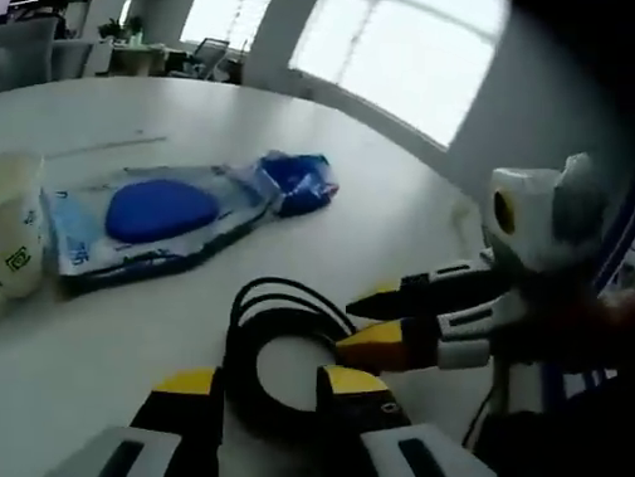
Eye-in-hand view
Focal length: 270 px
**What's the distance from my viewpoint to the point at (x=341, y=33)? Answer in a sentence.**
The range from the camera to the point at (x=341, y=33) is 75.2 inches.

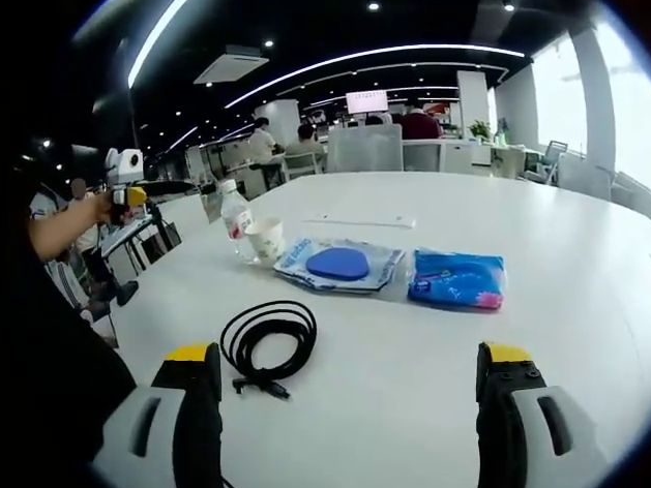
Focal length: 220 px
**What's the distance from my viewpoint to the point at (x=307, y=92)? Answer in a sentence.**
The range from the camera to the point at (x=307, y=92) is 199.3 inches.

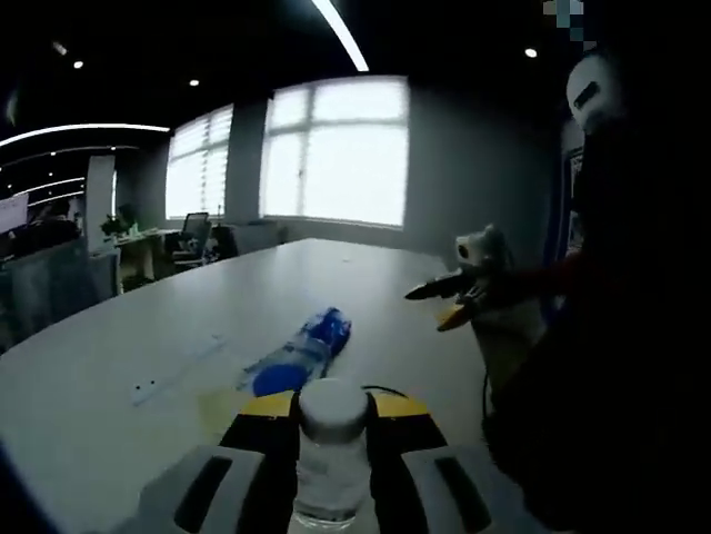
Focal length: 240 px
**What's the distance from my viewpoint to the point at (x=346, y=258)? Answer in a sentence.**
The range from the camera to the point at (x=346, y=258) is 47.6 inches.

